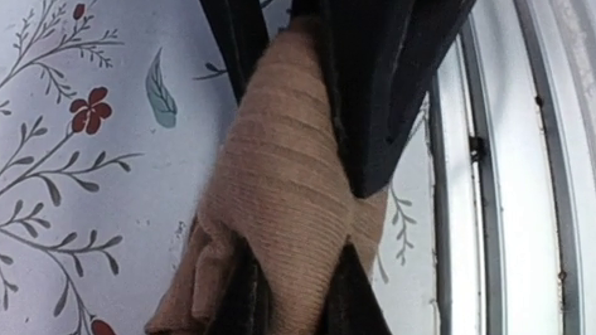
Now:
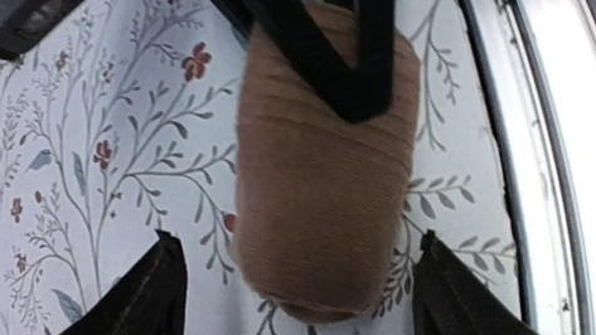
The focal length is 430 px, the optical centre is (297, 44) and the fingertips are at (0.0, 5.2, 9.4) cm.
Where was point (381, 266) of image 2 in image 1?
out of view
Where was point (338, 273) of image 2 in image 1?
out of view
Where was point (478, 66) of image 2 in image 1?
[436, 227]
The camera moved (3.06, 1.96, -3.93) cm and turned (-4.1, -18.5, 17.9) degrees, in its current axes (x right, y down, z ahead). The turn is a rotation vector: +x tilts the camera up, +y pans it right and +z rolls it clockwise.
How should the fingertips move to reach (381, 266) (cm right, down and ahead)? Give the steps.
In image 1: out of view, so can't triangulate
Estimated depth ≈ 10.8 cm
Right of the camera ≈ 2.3 cm
Down from the camera ≈ 6.2 cm
Offset = (right, down, depth) - fingertips = (2.3, 6.2, 10.8) - (0.0, 5.2, 9.4) = (2.3, 1.0, 1.4) cm
Between the fingers? maybe
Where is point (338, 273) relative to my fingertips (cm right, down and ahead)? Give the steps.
In image 1: out of view, so can't triangulate
Estimated depth ≈ 10.1 cm
Right of the camera ≈ 1.1 cm
Down from the camera ≈ 6.0 cm
Offset = (right, down, depth) - fingertips = (1.1, 6.0, 10.1) - (0.0, 5.2, 9.4) = (1.1, 0.8, 0.7) cm
Between the fingers? maybe
